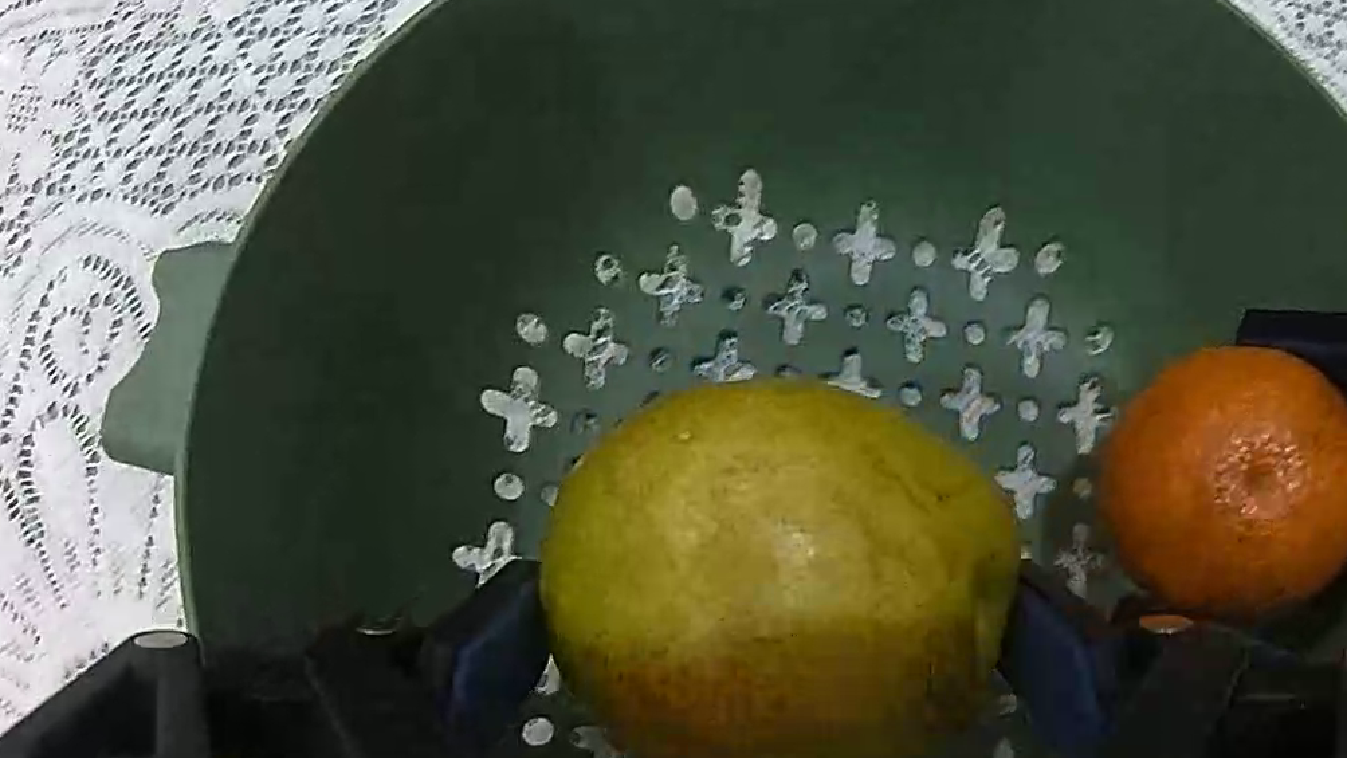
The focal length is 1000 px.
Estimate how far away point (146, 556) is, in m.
0.196
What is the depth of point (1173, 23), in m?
0.161
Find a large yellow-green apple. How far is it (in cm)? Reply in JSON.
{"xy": [777, 574], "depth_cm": 11.9}
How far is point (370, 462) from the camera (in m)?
0.161
